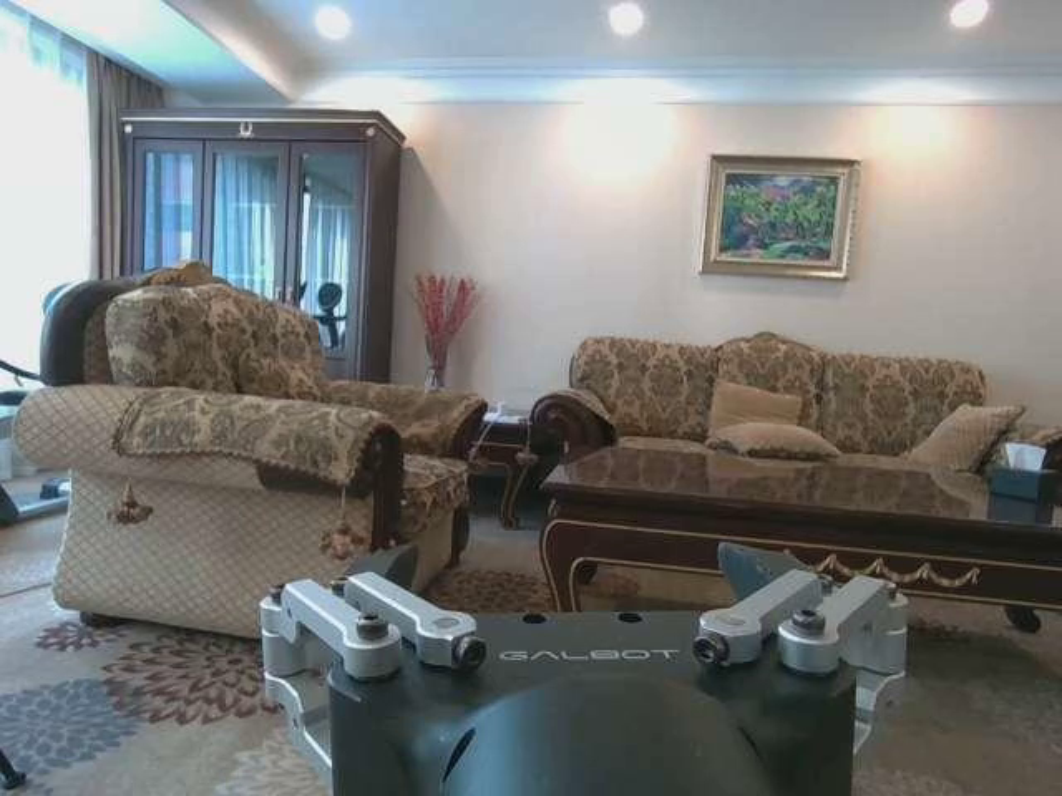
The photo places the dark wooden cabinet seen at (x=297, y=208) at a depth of 361 cm.
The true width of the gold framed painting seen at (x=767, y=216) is 79 cm.
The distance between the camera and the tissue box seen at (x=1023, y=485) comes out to 185 cm.
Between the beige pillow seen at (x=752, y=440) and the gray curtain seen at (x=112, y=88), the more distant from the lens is the gray curtain.
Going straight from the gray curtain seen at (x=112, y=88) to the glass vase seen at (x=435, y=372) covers 250 cm.
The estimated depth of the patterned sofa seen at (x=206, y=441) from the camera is 151 cm.
